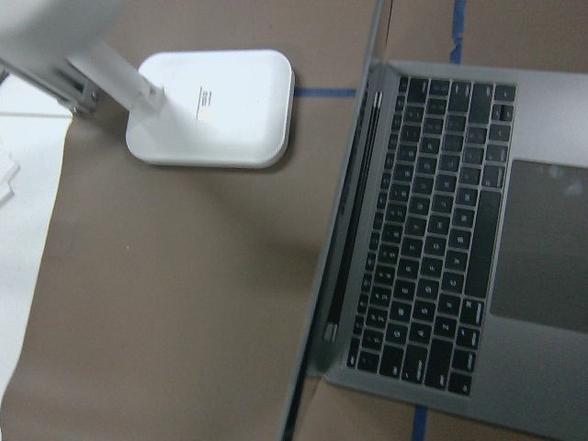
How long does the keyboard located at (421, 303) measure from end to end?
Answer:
272 mm or so.
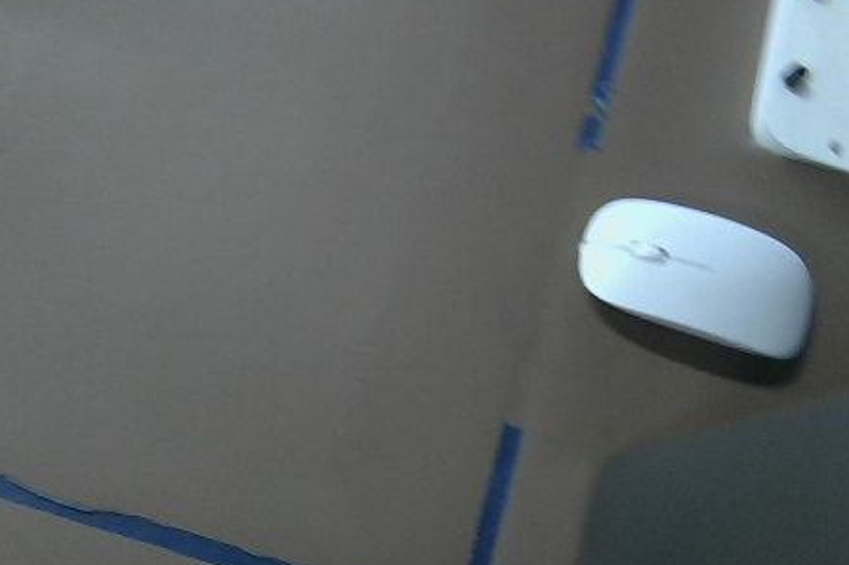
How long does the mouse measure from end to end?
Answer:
112 mm or so.
